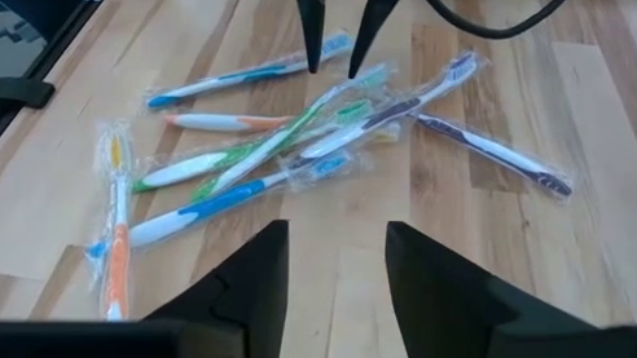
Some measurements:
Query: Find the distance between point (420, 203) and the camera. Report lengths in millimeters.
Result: 297 millimeters
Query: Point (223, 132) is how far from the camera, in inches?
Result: 12.8 inches
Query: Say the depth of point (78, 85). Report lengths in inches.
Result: 13.8 inches
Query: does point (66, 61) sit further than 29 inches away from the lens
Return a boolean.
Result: false
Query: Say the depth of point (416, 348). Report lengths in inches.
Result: 3.4 inches
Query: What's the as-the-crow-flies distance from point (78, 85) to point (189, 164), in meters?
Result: 0.146 meters
